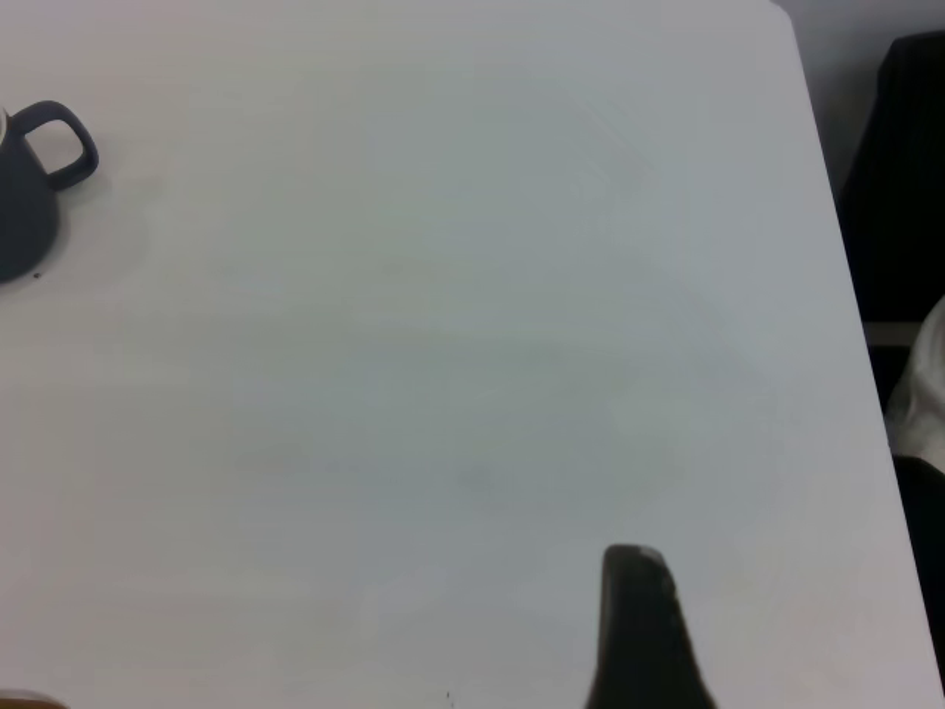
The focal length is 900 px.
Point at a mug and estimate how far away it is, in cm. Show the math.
Location: (27, 191)
Edges: (49, 101), (49, 248)
Apparent size = 248 - 101 = 147 px
Actual size ≈ 8.6 cm
Distance = focal length * actual size / apparent size = 900 * 8.6 / 147 = 52.7 cm
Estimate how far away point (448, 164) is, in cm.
61.0
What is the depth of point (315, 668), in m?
0.440
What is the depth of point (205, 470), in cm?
48.9
